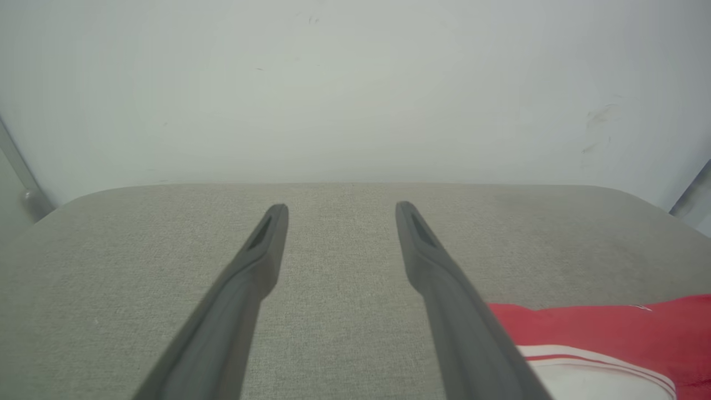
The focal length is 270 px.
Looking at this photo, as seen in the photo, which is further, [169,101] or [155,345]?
[169,101]

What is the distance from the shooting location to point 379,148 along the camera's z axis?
2.149 feet

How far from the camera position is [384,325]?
0.830 ft

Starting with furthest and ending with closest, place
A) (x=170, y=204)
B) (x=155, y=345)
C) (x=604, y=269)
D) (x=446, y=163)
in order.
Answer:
(x=446, y=163)
(x=170, y=204)
(x=604, y=269)
(x=155, y=345)

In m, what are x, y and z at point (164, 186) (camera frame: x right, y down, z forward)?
(-0.329, -0.004, 0.465)

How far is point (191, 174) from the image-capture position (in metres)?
0.646

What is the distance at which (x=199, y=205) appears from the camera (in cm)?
41.1

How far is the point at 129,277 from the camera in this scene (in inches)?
11.05

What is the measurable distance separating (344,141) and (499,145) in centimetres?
39.7

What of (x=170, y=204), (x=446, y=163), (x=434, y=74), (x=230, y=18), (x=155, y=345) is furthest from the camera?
(x=446, y=163)

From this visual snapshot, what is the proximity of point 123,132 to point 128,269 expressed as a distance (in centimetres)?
44.6

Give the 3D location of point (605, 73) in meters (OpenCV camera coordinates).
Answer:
(0.601, -0.276, 0.624)

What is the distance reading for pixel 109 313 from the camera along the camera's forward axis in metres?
0.243

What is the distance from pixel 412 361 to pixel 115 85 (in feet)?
2.340

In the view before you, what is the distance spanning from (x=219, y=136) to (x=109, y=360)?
48.6 centimetres

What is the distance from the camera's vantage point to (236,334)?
6.2 centimetres

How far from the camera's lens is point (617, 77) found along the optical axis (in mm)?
631

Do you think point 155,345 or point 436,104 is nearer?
point 155,345

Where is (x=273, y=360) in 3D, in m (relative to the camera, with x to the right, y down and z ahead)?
(-0.067, 0.141, 0.220)

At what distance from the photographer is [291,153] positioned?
25.20 inches

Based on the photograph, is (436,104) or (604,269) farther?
(436,104)

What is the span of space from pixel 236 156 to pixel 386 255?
0.463 metres

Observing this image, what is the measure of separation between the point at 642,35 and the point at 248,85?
2.954 feet
